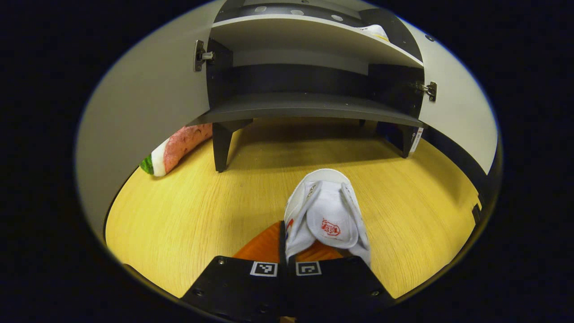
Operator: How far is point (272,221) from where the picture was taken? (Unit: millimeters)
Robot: 172 mm or so.
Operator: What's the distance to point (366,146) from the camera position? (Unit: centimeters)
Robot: 34.7 cm.
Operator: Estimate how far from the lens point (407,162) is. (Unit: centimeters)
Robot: Estimated at 28.6 cm.
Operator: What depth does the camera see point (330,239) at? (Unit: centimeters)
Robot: Estimated at 10.0 cm.
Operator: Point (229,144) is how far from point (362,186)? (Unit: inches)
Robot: Roughly 10.0 in.
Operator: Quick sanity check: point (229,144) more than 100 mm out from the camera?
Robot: Yep
